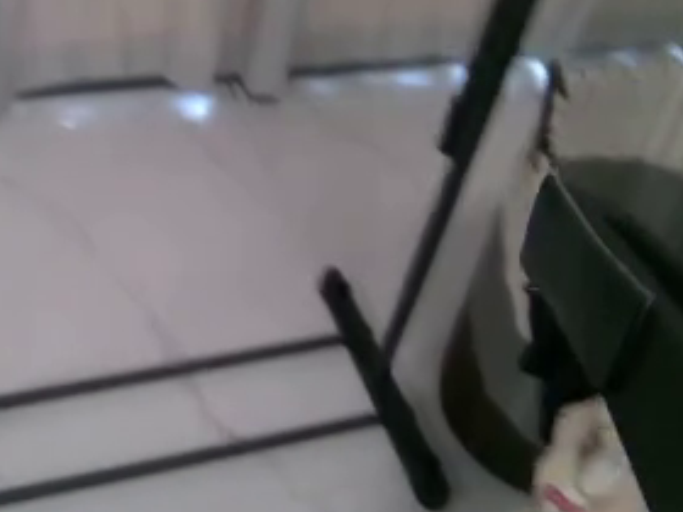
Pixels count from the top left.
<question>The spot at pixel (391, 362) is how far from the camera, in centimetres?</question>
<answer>approximately 115 centimeters</answer>
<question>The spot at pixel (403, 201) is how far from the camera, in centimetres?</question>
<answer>approximately 151 centimeters</answer>
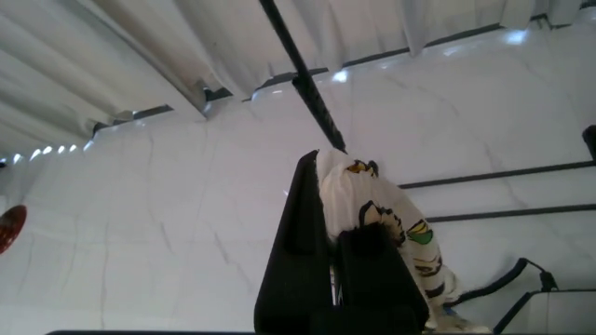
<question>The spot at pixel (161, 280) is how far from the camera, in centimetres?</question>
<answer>approximately 144 centimeters</answer>
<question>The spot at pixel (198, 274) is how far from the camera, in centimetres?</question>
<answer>approximately 137 centimeters</answer>
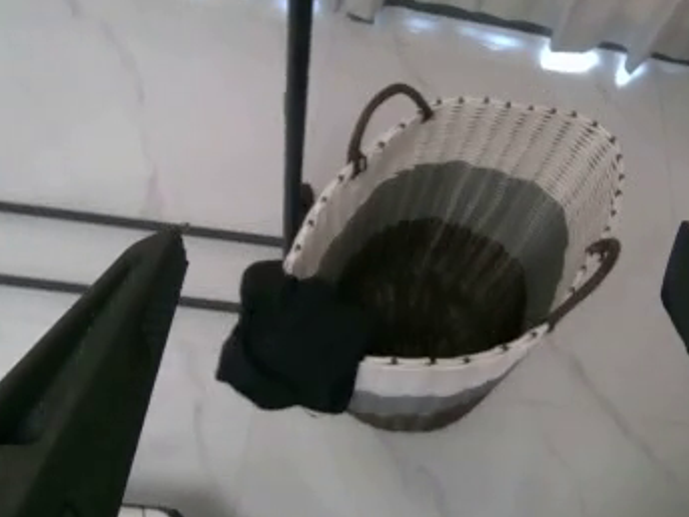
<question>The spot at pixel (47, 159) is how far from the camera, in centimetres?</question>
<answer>approximately 127 centimeters</answer>
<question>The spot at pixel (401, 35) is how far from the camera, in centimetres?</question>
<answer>approximately 151 centimeters</answer>
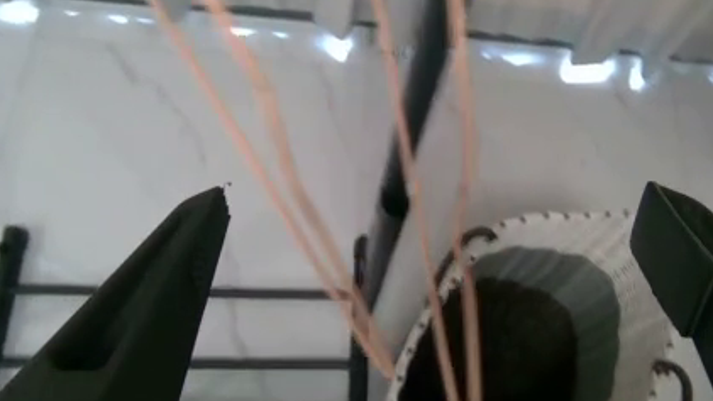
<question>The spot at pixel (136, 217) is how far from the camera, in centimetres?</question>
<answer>approximately 120 centimeters</answer>
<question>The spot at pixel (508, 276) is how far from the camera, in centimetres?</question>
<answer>approximately 100 centimeters</answer>
